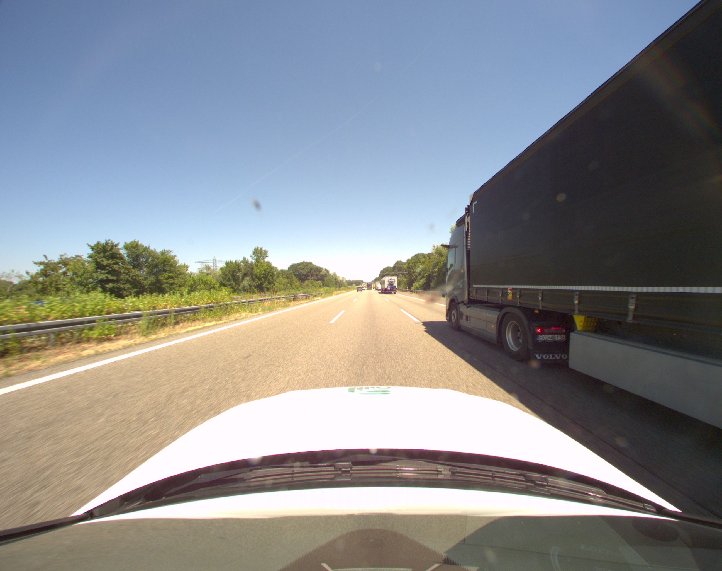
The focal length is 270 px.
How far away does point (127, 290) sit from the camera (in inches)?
1336

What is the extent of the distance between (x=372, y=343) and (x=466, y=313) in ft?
10.2

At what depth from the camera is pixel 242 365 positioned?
5.37m

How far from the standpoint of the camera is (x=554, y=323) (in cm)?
428

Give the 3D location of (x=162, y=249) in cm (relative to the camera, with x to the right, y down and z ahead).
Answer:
(-3225, -537, 4280)

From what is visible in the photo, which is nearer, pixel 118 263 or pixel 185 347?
pixel 185 347

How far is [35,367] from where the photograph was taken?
17.9 ft

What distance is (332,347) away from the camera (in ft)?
22.6

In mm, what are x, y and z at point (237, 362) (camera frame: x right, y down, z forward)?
(-2686, 1620, 5624)

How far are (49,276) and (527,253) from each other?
4530 centimetres

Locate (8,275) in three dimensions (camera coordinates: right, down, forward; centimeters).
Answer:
(-3159, -71, 2385)

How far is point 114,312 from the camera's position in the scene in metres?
8.65

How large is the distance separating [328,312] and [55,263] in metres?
37.0

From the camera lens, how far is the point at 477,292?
7.44 metres

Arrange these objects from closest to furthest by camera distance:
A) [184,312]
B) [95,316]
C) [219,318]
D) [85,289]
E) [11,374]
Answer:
[11,374]
[95,316]
[184,312]
[219,318]
[85,289]

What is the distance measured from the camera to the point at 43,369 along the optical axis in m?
5.25

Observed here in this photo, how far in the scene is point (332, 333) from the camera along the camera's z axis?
29.8ft

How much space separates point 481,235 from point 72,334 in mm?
12017

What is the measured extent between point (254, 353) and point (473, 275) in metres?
6.08

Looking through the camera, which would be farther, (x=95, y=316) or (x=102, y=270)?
(x=102, y=270)

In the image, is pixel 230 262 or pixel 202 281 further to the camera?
pixel 230 262

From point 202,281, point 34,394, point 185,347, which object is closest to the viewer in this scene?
point 34,394

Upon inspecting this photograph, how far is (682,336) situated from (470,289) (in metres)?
4.91
